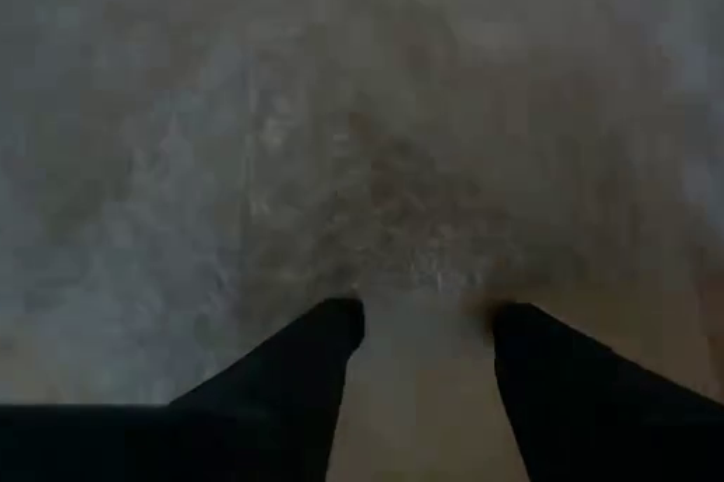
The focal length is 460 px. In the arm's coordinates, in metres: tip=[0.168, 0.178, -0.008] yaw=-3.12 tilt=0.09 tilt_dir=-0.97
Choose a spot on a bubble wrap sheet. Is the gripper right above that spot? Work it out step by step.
Bubble wrap sheet: at (412, 280)
Where the gripper would land: (417, 309)
Gap right in the image ~ -0.002 m
Gap up in the image ~ 0.011 m
Image right, in the arm's axes = (cos(yaw), sin(yaw)) = (cos(-3.12), sin(-3.12)) = (-1.000, -0.022)
Image up, in the arm's axes = (-sin(yaw), cos(yaw)) = (0.022, -1.000)
Move = gap right * image right + gap up * image up = -0.002 * (-1.000, -0.022) + 0.011 * (0.022, -1.000) = (0.002, -0.011) m
New position = tip + move = (0.168, 0.178) + (0.002, -0.011) = (0.170, 0.167) m
Length of the move = sqrt(0.002**2 + (-0.011)**2) = 0.011 m
Lined up (within 0.02 m)? 0.011 < 0.02, so yes
